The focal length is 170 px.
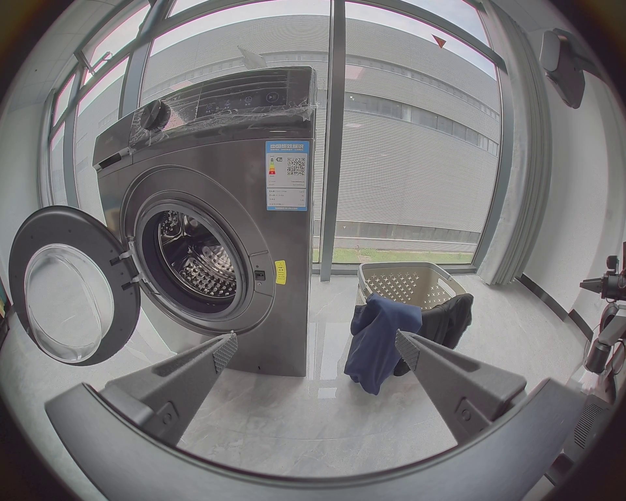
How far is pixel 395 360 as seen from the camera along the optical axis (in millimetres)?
398

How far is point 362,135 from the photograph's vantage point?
864 mm

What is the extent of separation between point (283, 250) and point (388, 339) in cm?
35.2

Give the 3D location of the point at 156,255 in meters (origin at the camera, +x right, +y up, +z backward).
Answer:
(-0.444, -0.014, -0.375)

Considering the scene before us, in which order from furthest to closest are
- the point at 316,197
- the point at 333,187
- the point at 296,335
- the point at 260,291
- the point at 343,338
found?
1. the point at 316,197
2. the point at 333,187
3. the point at 343,338
4. the point at 296,335
5. the point at 260,291

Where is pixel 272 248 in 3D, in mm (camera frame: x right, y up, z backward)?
(-73, 3, -302)

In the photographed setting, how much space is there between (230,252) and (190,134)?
0.225 meters

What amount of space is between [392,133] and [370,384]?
1.246 metres

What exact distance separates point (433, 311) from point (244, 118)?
0.642 meters

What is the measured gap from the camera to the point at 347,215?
42.49 inches

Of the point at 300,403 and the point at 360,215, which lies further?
the point at 360,215

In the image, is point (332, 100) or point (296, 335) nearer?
point (296, 335)

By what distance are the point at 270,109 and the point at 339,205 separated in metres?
0.894

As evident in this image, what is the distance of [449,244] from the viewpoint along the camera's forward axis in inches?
46.72

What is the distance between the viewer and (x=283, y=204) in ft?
0.877

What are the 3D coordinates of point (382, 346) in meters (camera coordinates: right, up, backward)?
(0.188, -0.258, -0.397)

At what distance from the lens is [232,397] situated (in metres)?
0.439

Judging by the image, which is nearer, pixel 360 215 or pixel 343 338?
pixel 343 338

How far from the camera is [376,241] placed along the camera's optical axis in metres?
1.165

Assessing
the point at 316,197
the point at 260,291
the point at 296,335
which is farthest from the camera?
the point at 316,197

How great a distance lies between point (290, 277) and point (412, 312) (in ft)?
1.068

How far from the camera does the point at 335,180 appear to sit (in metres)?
0.835

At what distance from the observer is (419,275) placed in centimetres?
66.8
